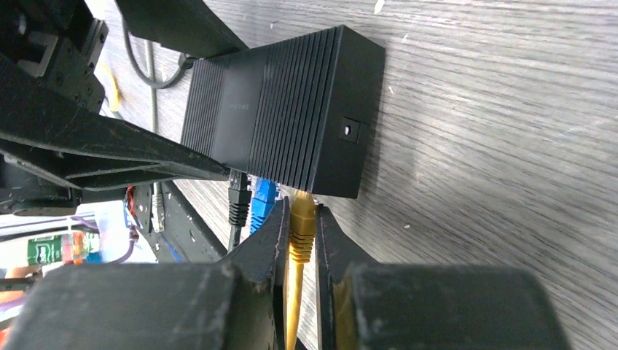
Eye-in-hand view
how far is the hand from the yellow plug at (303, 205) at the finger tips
0.010 meters.
